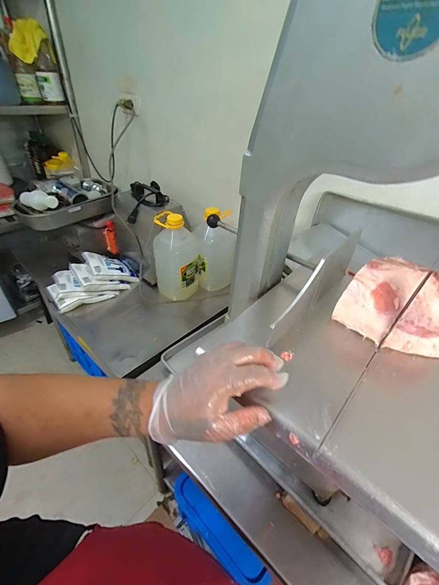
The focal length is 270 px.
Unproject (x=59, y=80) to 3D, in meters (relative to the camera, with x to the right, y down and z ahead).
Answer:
(-0.858, -1.138, 1.468)

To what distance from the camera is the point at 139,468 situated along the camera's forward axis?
4.193 ft

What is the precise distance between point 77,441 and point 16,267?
1.67 m

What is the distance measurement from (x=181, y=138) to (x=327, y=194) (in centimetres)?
74.9

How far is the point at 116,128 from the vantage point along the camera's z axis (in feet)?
4.15

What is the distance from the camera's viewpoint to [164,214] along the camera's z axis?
92.8 cm

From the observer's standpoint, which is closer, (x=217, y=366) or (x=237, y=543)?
(x=217, y=366)

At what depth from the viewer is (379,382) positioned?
36.3cm

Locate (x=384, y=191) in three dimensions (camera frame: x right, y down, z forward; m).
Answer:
(0.393, -0.241, 0.651)

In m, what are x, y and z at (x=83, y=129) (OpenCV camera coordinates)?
(-0.837, -1.001, 1.683)

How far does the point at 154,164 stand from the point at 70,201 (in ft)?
1.29

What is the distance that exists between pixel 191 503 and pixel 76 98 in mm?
2070

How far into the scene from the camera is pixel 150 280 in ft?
3.57

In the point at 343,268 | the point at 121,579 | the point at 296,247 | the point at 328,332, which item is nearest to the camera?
the point at 121,579

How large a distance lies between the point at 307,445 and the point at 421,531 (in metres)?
0.11

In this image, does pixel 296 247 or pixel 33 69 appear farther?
pixel 33 69

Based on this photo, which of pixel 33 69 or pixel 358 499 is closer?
pixel 358 499

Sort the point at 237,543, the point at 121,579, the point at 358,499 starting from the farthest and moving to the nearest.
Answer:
the point at 237,543 > the point at 358,499 > the point at 121,579

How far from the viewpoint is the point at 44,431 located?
30.2 centimetres

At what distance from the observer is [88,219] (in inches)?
41.10

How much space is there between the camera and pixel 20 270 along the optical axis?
64.77 inches

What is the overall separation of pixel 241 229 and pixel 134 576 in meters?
0.42

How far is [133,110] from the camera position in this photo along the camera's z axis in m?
1.20
